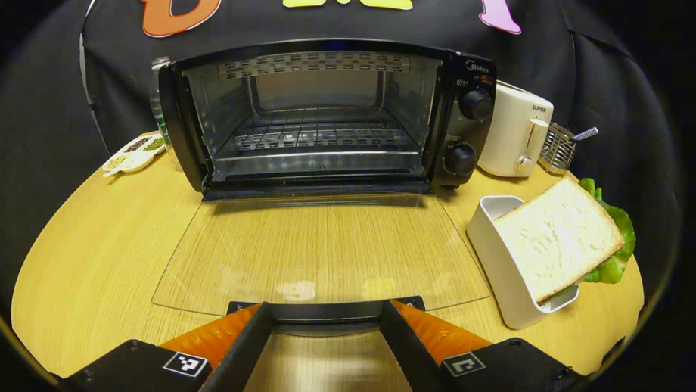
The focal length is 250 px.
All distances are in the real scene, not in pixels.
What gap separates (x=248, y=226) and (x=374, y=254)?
0.137 meters

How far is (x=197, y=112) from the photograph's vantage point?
0.205 metres

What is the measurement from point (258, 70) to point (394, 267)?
0.285 meters

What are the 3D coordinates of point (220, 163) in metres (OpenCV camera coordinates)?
(-0.152, -0.047, 0.259)

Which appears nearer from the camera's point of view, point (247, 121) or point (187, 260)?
point (187, 260)

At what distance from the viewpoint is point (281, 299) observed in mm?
175

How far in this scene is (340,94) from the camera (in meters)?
0.394

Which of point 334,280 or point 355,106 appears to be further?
point 355,106

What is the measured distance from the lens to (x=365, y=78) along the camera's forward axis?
0.374 m

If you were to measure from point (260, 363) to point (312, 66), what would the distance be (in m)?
0.333

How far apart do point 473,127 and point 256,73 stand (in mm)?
252

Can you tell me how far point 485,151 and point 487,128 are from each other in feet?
0.345

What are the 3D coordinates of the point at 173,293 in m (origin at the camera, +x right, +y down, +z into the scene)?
(-0.161, 0.102, 0.164)

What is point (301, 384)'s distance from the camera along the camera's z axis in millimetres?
115

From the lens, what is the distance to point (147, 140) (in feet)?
1.275

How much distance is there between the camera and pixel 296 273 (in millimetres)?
198

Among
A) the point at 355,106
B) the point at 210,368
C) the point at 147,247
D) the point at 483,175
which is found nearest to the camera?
the point at 210,368

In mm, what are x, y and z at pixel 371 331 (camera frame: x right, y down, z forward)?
(19, 114, 153)

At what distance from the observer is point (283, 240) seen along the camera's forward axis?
0.753ft

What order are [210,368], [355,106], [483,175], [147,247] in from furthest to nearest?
1. [355,106]
2. [483,175]
3. [147,247]
4. [210,368]

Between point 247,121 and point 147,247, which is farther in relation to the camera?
point 247,121

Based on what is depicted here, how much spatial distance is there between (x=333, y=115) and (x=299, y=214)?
0.742 ft

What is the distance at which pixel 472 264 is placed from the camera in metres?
0.205
